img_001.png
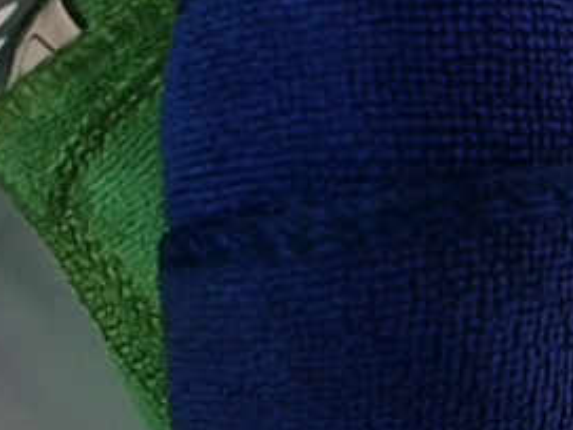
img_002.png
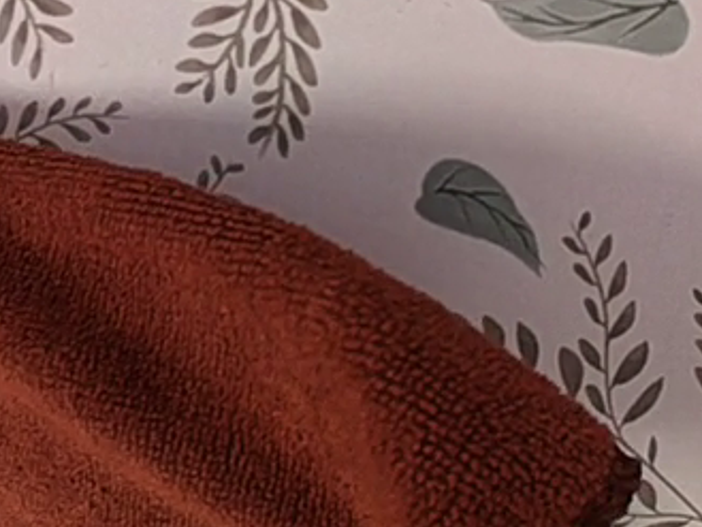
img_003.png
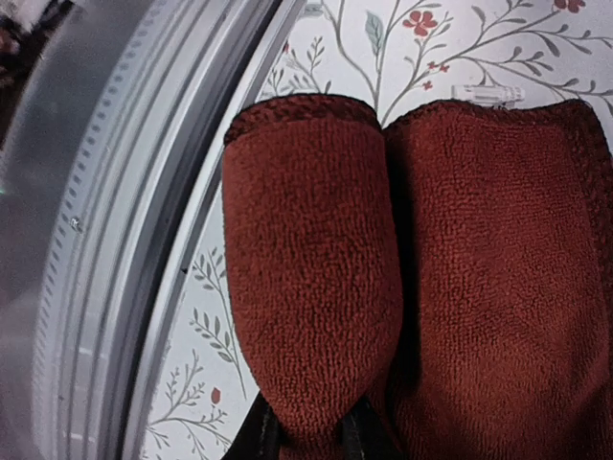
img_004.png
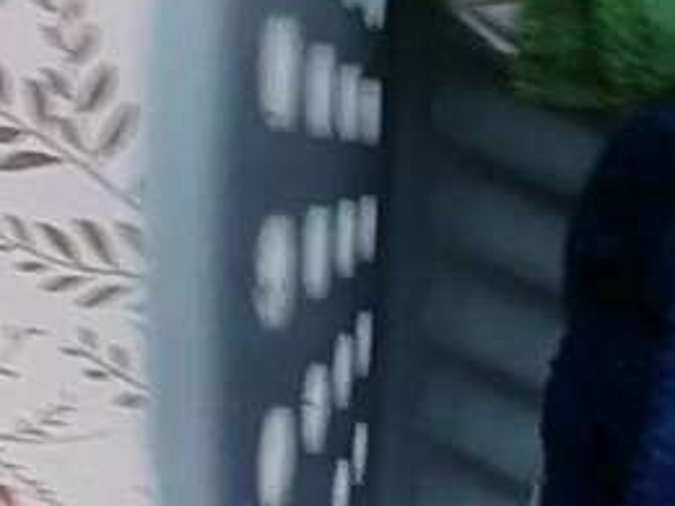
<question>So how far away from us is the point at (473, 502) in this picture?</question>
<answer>I'd estimate 14.4 centimeters.</answer>
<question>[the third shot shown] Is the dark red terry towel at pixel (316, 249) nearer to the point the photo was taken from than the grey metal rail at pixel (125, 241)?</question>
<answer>Yes.</answer>
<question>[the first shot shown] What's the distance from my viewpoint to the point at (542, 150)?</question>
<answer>Roughly 5.8 centimeters from the viewpoint.</answer>
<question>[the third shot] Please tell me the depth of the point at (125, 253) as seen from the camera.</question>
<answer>The point at (125, 253) sits about 17.5 centimeters away.</answer>
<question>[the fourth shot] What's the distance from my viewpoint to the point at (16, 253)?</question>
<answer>Roughly 14.2 centimeters from the viewpoint.</answer>
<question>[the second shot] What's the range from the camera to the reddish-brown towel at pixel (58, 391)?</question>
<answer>Roughly 10.8 centimeters.</answer>
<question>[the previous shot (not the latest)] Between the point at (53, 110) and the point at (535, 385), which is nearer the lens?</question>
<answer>That's the point at (535, 385).</answer>
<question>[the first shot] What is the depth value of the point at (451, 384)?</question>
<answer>Depth: 5.8 centimeters.</answer>
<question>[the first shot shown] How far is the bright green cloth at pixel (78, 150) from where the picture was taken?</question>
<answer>About 8.7 centimeters.</answer>
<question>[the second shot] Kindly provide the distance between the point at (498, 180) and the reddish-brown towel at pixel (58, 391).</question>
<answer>7.7 centimeters or so.</answer>
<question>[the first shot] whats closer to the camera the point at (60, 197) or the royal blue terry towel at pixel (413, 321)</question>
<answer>The royal blue terry towel at pixel (413, 321) is in front.</answer>
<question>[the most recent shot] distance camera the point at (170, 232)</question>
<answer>Somewhere near 13.9 centimeters.</answer>
